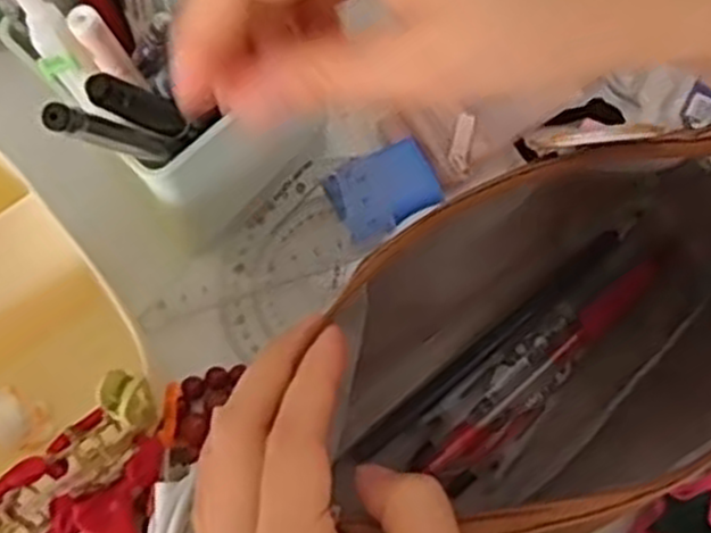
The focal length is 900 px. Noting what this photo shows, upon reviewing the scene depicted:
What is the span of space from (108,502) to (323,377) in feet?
0.385

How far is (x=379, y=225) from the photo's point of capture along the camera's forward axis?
36.2cm

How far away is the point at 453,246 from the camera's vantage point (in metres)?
0.328

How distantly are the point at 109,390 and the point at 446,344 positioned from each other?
0.419 feet

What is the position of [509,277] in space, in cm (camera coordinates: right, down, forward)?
(6.1, 0.5, 35.4)

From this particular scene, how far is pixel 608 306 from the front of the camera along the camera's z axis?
0.336 meters

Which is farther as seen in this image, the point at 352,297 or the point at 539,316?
the point at 539,316

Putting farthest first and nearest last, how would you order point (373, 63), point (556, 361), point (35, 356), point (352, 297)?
point (35, 356)
point (556, 361)
point (352, 297)
point (373, 63)

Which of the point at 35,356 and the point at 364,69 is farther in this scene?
the point at 35,356

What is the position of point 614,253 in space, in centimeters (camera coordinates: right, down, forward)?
(10.5, -0.5, 35.9)

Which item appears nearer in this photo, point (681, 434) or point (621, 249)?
point (681, 434)

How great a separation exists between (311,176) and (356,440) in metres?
0.113

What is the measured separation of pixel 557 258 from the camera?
1.171 feet

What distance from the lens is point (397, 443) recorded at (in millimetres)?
338

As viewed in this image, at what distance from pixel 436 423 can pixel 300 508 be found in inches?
4.98

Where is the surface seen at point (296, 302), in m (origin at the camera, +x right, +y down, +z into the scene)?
(-0.024, 0.015, 0.367)

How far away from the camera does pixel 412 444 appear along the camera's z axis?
33.7cm

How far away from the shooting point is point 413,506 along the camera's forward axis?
23.2cm

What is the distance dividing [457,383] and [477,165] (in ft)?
0.333

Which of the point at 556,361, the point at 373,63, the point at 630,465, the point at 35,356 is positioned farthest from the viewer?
the point at 35,356

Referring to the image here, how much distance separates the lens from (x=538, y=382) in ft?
1.113

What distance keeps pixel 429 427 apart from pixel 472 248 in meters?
0.071

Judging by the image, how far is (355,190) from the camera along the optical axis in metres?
0.367
